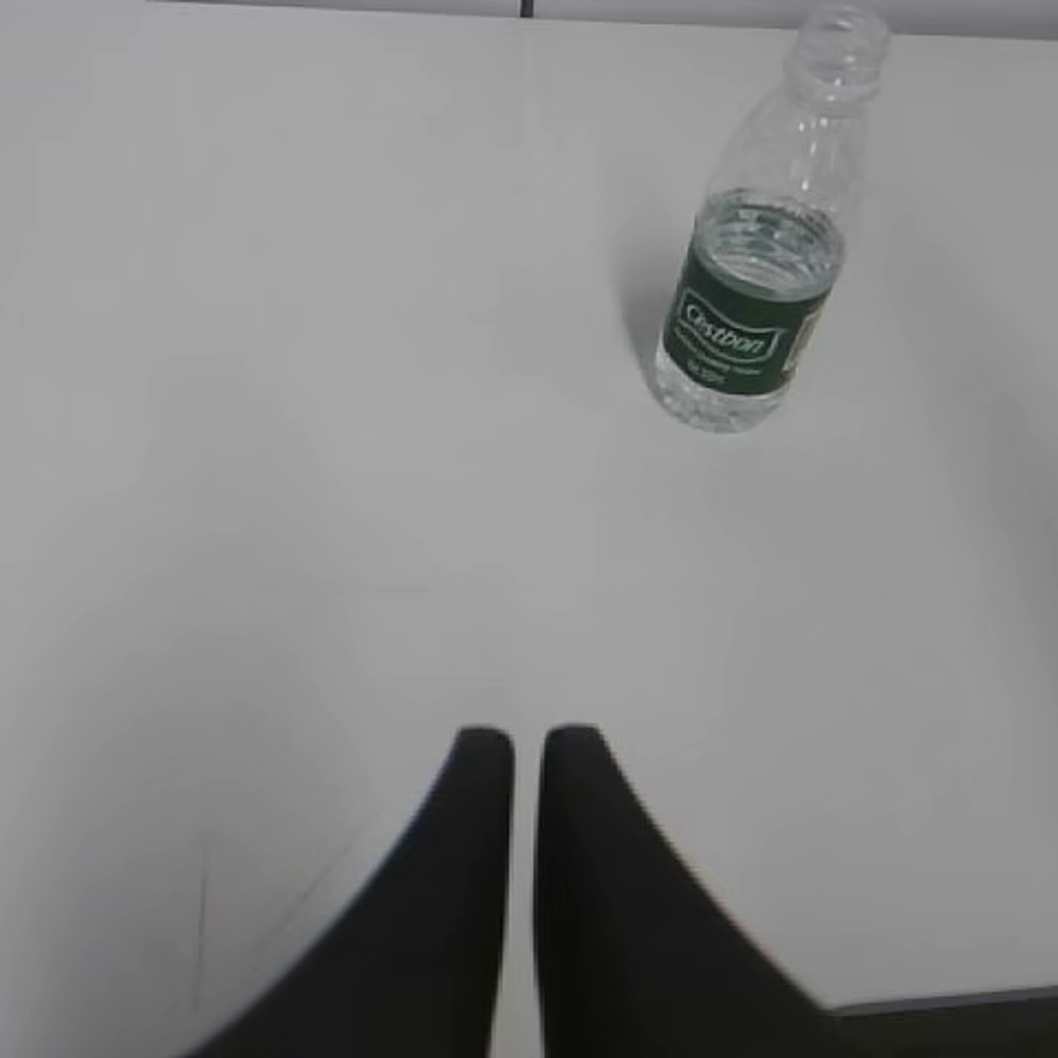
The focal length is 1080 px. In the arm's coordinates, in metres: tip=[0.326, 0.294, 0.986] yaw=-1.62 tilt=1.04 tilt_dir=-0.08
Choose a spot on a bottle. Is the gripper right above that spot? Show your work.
Bottle: pixel (783, 192)
Where the gripper would land: below the image
Offset right in the image ≈ 0.097 m
Offset up in the image ≈ 0.277 m
Image right, in the arm's axes = (cos(yaw), sin(yaw)) = (cos(-1.62), sin(-1.62)) = (-0.049, -0.999)
Image up, in the arm's axes = (-sin(yaw), cos(yaw)) = (0.999, -0.049)
Move = offset right × image right + offset up × image up = 0.097 × (-0.049, -0.999) + 0.277 × (0.999, -0.049) = (0.272, -0.110) m
Target = tip + move = (0.326, 0.294) + (0.272, -0.110) = (0.598, 0.184) m
Distance to move = √(0.272² + (-0.110)²) = 0.293 m
Lined up (within 0.02 m)? 0.293 ≥ 0.02, so no
